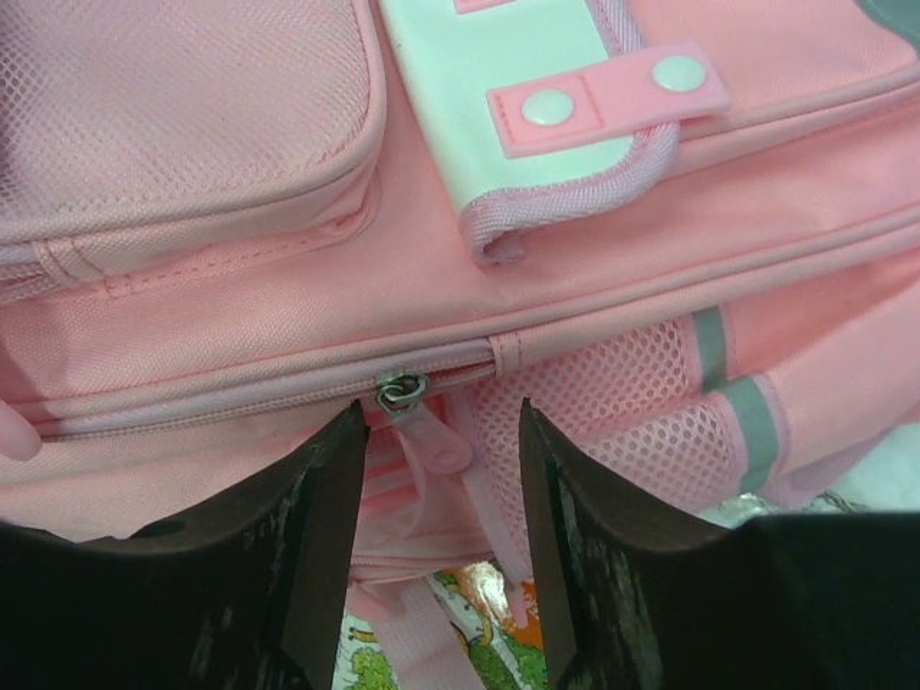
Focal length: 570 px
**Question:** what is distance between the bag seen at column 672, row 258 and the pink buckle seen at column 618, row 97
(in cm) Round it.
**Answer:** distance from the bag seen at column 672, row 258 to the pink buckle seen at column 618, row 97 is roughly 4 cm

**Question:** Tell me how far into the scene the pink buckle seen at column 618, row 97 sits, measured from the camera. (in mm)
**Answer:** The distance from the camera to the pink buckle seen at column 618, row 97 is 135 mm.

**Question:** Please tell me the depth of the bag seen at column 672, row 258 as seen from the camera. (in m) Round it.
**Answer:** The estimated depth of the bag seen at column 672, row 258 from the camera is 0.15 m.

